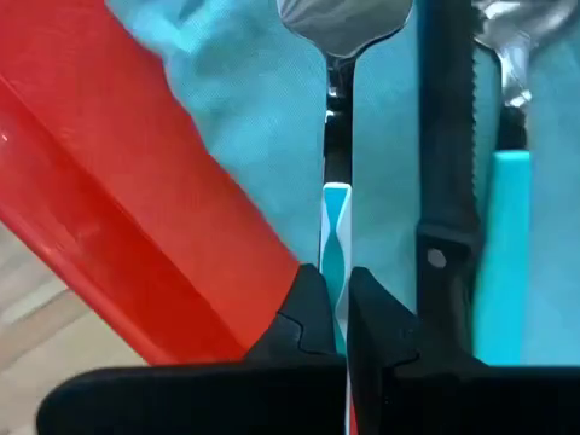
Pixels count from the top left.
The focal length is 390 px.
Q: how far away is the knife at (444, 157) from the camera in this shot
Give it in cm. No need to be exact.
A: Roughly 12 centimetres.
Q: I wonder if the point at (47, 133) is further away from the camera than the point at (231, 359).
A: No.
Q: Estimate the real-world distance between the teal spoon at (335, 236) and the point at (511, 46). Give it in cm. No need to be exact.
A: Roughly 7 centimetres.
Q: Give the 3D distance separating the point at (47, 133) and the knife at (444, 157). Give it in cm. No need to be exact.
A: Roughly 13 centimetres.
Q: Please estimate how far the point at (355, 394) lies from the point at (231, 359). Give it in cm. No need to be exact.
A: Roughly 8 centimetres.
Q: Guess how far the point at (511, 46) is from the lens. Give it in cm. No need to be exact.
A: Roughly 10 centimetres.
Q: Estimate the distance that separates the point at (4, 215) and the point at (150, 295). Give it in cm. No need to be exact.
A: Roughly 5 centimetres.
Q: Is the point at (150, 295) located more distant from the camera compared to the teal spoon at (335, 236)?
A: Yes.
